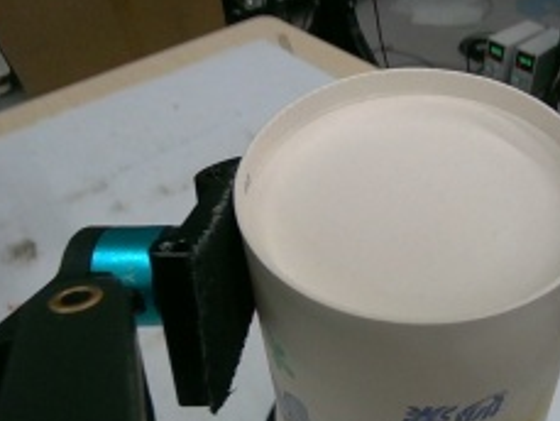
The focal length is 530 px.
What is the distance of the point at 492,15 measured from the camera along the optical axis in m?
2.217

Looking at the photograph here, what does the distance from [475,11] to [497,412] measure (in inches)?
99.26

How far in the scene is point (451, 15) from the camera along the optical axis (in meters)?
2.253

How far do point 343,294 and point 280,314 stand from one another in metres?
0.012

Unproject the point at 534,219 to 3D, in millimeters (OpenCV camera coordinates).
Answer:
(40, 1, 79)

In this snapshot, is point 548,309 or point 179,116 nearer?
point 548,309

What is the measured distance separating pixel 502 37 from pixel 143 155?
157.8 centimetres

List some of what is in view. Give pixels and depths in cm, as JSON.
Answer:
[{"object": "matt white paper cup", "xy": [419, 285], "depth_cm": 7.5}]

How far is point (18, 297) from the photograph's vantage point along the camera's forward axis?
402mm

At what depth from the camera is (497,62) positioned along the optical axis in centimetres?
171.2

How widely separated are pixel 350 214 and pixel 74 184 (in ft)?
1.466

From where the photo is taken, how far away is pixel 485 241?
0.255 feet

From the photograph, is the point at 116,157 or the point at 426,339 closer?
the point at 426,339

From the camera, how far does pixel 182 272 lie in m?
0.078

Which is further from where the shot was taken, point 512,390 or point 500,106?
point 500,106

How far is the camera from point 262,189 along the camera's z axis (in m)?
0.094

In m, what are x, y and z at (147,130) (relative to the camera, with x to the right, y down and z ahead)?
(-0.124, -0.077, 0.544)

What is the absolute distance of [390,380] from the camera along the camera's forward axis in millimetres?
75
